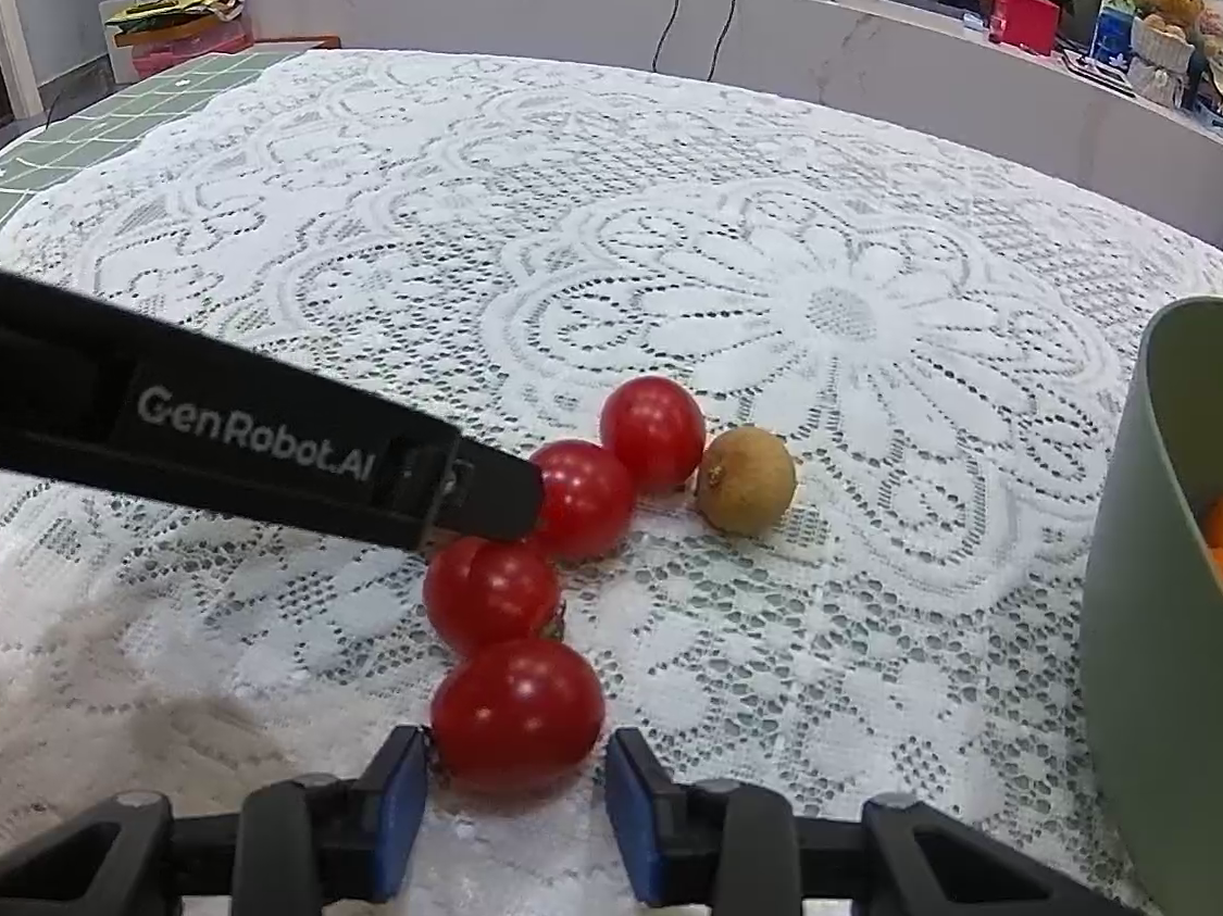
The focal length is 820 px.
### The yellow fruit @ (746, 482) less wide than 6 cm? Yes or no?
yes

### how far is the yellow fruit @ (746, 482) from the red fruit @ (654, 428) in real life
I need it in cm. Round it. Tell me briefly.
Around 3 cm, point to point.

